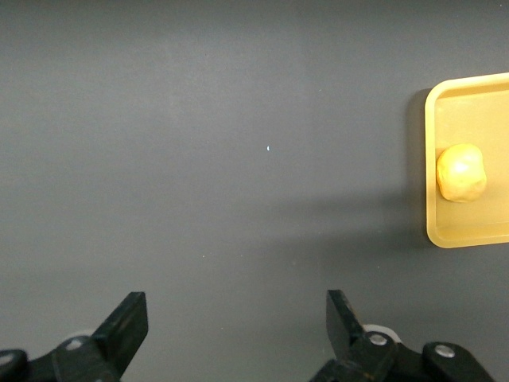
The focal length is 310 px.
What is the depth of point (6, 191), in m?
0.526
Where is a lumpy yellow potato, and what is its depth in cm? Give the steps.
Pixel: (460, 166)
Opposite edges: (455, 144), (466, 202)
Apparent size = √((466 − 455)² + (202 − 144)²) = 59 px
True size ≈ 8.8 cm
Depth = focal length × true size ÷ apparent size = 310 × 8.8 ÷ 59 = 46.2 cm
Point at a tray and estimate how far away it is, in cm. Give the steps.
Pixel: (467, 109)
Opposite edges: (466, 78), (466, 245)
Apparent size = 245 − 78 = 167 px
True size ≈ 25.8 cm
Depth = focal length × true size ÷ apparent size = 310 × 25.8 ÷ 167 = 47.9 cm
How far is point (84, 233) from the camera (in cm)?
53.6
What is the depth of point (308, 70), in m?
0.478
